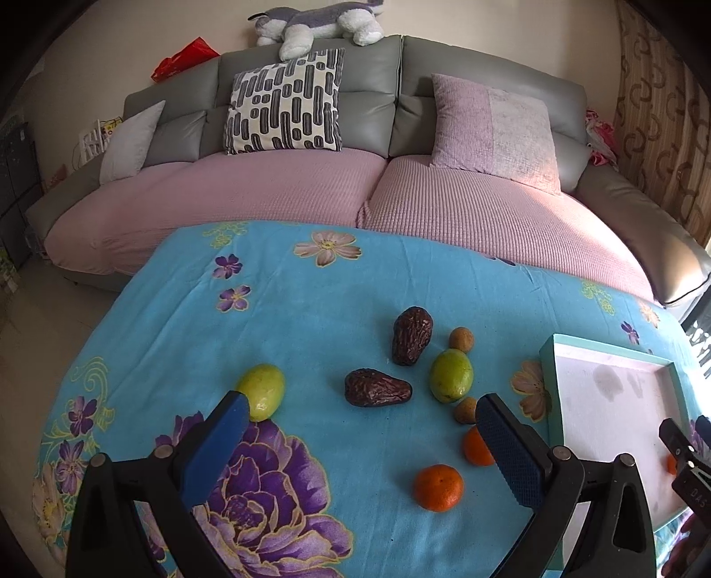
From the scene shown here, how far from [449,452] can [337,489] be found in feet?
0.302

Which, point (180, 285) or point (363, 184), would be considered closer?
point (180, 285)

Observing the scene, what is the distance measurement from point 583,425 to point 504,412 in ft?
0.707

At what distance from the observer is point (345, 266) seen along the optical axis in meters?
0.335

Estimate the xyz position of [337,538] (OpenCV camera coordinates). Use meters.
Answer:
(-0.016, 0.159, 0.144)

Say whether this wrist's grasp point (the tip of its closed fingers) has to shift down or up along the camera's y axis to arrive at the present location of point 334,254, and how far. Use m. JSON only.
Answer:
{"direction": "up", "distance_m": 0.113}

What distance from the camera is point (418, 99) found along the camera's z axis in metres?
0.707

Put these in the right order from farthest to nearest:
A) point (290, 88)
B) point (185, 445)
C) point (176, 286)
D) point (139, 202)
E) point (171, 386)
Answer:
point (290, 88), point (139, 202), point (176, 286), point (171, 386), point (185, 445)

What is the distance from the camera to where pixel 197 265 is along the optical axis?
12.69 inches

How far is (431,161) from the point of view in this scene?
639 millimetres

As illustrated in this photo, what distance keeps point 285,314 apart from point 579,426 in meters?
0.332

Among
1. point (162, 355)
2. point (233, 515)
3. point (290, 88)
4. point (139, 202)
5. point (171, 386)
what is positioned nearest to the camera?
point (233, 515)

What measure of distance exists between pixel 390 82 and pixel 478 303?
0.926 m

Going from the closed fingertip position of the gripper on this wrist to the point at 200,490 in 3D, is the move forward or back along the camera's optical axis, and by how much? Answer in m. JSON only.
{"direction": "back", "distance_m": 0.072}

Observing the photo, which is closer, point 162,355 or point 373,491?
point 373,491

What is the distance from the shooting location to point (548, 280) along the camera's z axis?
0.338 meters

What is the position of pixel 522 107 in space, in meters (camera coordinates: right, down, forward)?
(0.495, -0.629, 0.541)

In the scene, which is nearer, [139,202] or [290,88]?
[139,202]

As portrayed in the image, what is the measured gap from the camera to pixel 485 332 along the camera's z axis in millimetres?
275

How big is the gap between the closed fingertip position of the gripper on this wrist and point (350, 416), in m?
0.096

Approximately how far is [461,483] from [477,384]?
103 millimetres

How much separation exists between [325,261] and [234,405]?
266mm

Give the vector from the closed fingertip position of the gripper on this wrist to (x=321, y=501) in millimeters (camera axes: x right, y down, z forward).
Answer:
(-28, 101, 32)

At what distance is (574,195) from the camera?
27.45 inches

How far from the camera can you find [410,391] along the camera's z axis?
21.9 cm

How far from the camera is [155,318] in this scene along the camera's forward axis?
25.9 centimetres

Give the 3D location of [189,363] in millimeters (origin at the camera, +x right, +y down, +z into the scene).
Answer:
(-169, 49, 229)
